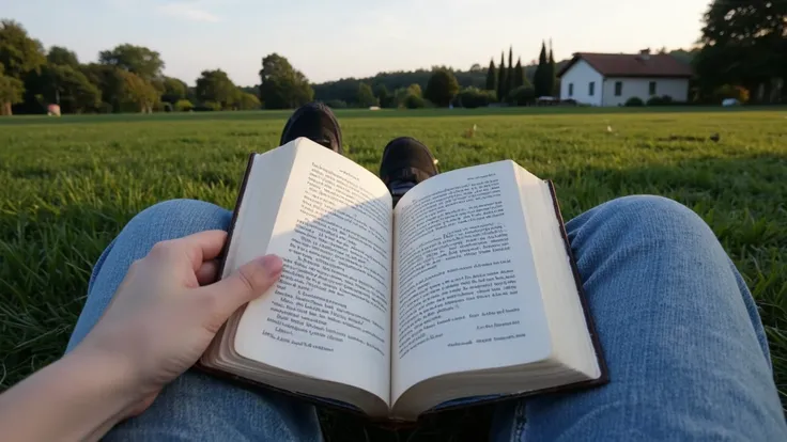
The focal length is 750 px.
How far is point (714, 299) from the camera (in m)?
0.50
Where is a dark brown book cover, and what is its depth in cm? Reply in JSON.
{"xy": [446, 407], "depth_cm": 51.3}
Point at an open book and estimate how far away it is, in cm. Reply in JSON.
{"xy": [405, 288], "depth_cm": 56.4}
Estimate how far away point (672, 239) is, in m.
0.54
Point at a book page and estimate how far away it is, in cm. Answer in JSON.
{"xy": [327, 278], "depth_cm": 53.4}
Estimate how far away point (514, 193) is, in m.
0.60
